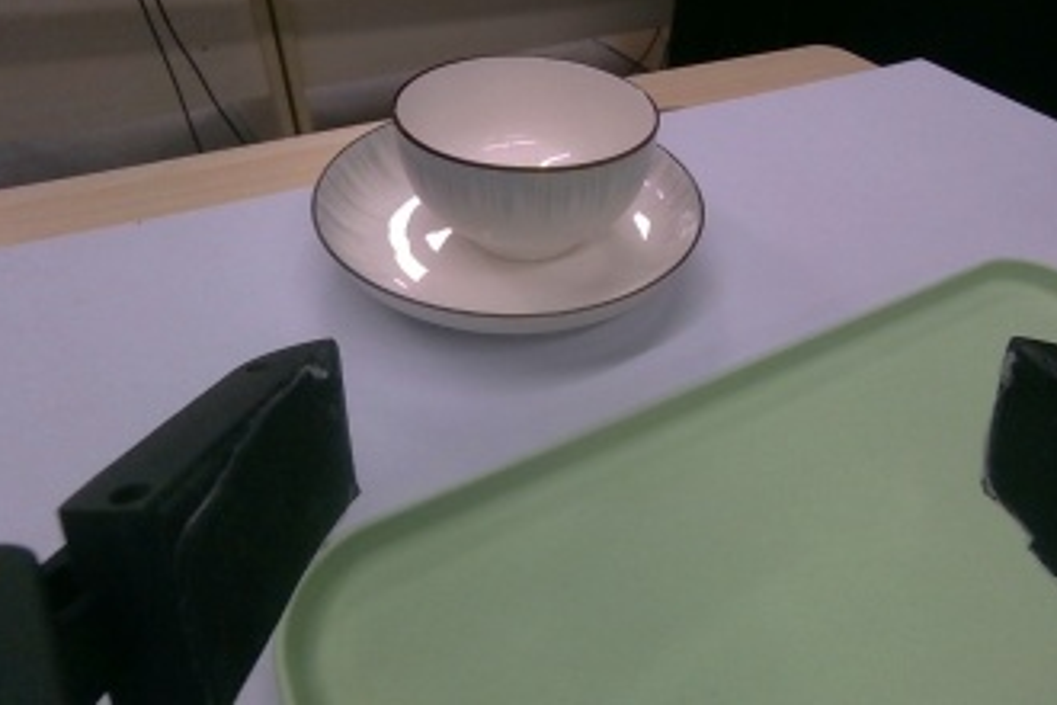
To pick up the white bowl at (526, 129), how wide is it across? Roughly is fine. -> 4 inches
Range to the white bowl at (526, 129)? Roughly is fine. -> 14 inches
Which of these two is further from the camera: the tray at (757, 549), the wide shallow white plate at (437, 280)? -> the wide shallow white plate
